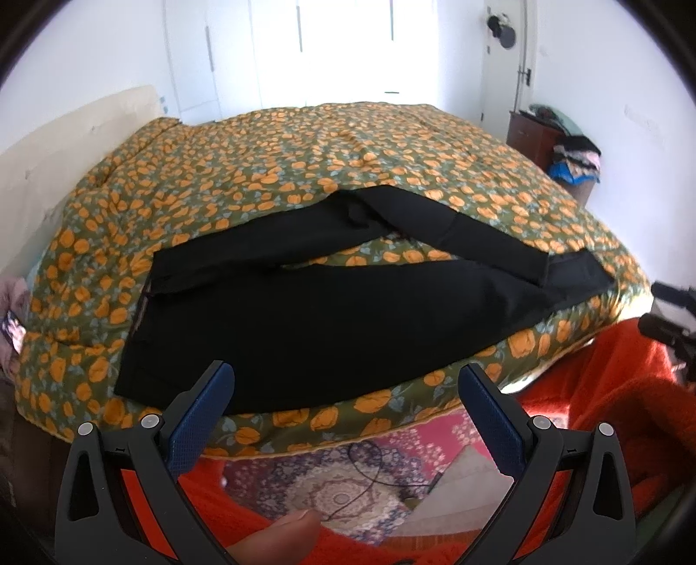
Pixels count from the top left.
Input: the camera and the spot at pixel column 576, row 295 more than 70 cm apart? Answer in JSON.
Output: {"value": false}
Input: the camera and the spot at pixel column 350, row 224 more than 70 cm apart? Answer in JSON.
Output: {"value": false}
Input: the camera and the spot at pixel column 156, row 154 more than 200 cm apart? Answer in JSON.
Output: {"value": false}
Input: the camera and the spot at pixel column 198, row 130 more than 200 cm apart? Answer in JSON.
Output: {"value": false}
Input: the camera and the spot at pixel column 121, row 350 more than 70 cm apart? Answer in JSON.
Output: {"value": false}
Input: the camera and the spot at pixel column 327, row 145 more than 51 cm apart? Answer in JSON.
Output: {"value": true}
